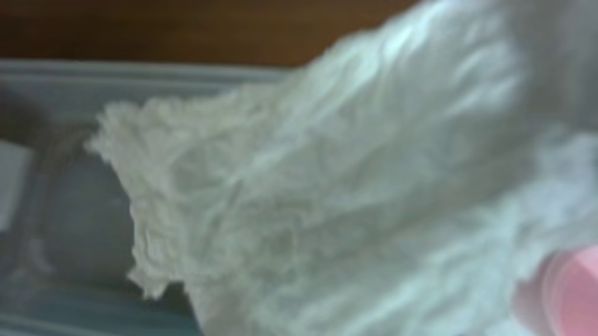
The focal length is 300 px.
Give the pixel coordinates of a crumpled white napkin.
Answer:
[355,187]

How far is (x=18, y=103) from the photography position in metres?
0.291

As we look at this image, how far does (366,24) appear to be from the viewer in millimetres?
328

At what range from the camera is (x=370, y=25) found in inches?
12.88

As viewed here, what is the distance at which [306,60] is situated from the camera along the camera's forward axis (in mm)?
326

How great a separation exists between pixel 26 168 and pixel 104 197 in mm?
80

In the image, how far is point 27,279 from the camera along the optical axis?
0.295 metres

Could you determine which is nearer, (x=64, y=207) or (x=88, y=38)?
(x=64, y=207)

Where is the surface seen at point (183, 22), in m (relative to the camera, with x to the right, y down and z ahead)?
(-0.138, -0.174, 0.359)

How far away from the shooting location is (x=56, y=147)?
32.7cm

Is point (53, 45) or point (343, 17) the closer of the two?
point (343, 17)

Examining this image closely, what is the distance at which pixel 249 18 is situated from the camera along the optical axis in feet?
1.146

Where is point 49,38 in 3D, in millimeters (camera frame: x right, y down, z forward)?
(-318, -165, 381)

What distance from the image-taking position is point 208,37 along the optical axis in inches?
13.76

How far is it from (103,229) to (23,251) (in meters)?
0.084

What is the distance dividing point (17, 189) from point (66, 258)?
8.2cm

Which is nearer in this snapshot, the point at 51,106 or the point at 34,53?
the point at 51,106

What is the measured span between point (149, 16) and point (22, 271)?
0.311m
